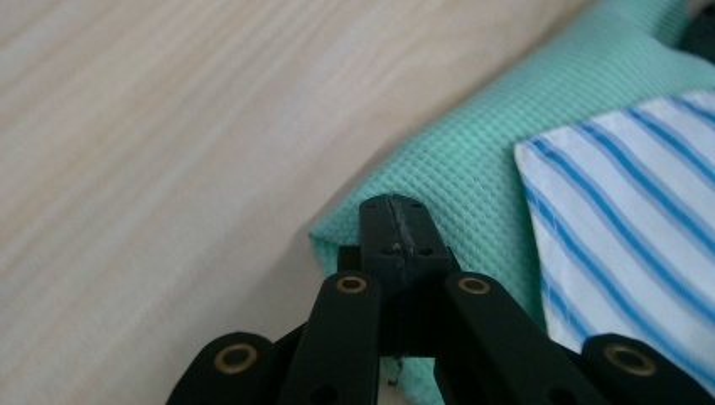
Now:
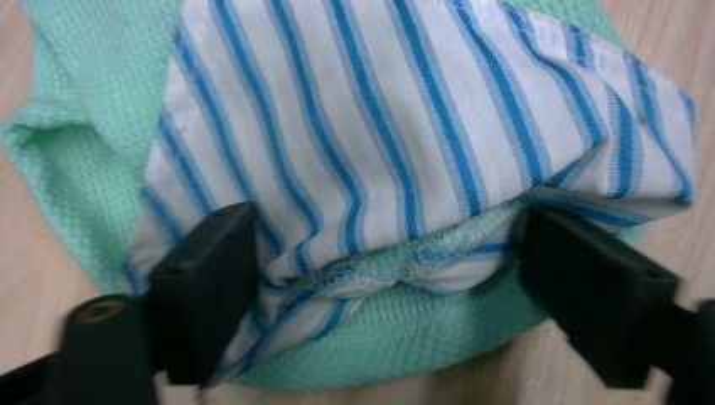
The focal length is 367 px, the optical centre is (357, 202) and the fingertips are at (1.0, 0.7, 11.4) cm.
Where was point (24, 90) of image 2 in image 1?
[300, 138]
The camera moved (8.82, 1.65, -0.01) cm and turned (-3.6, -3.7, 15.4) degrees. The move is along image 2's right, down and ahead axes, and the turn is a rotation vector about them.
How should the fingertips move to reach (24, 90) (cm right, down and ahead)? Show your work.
In image 1: (300, 138)
Lens distortion: small
With the camera's turn undone = (300, 138) rotated by (3.6, 3.7, -15.4) degrees = (305, 129)
Disparity in x = 305 − 24 = 281 px
Pixels from centre = 305 − 357 = -52 px
Depth = (focal length × move right − pixels from centre × move ahead) / disparity = (367 × 8.82 − (-52) × (-0.01)) / 281 = (3236.94 − 0.52) / 281 = 3236.42 / 281 = 11.5 cm
Right of the camera = (x − centre x) × depth / focal length = (24 − 357) × 11.5 / 367 = -10.4 cm
Down from the camera = (y − centre y) × depth / focal length = (90 − 202) × 11.5 / 367 = -3.5 cm
From the fingertips = (right, down, depth) − fingertips = (-10.4, -3.5, 11.5) − (1.0, 0.7, 11.4) = (-11.4, -4.2, 0.1) cm
Between the fingers? no
